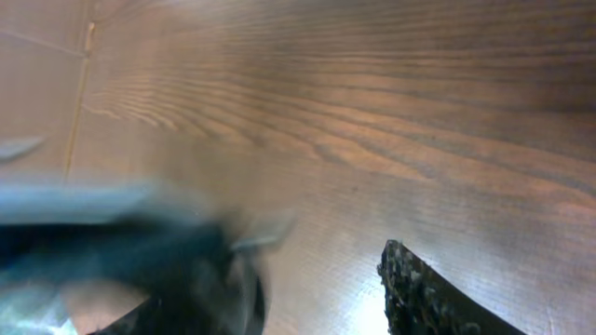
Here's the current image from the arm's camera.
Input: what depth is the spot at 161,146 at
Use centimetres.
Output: 45.2
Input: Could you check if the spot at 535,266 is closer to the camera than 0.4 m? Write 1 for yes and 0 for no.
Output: 1
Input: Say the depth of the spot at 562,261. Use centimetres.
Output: 15.6
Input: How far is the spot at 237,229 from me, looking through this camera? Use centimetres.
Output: 32.3
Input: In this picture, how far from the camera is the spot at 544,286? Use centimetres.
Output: 16.0
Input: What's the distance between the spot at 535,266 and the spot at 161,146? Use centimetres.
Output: 44.7
